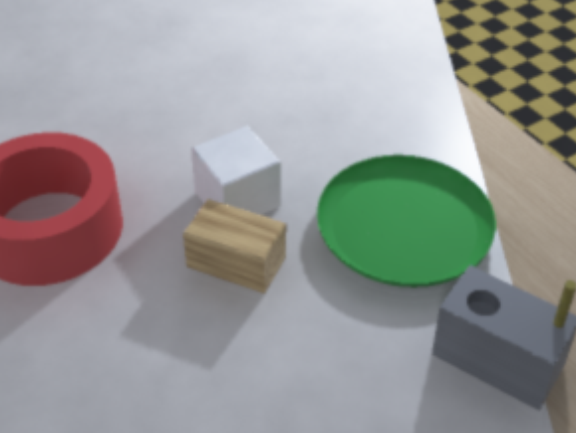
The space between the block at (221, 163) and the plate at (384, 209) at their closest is 1.2 in.
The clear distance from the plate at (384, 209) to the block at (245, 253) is 1.1 in.
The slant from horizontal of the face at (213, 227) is 0 deg.
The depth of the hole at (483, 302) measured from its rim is 0.5 in.
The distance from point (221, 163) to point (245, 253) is 3.1 in.
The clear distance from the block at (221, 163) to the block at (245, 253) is 0.2 in.
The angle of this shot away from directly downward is 44 deg.
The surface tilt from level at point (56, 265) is 90 deg.
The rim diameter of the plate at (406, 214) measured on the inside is 5.1 in.
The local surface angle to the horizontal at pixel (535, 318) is 0 deg.
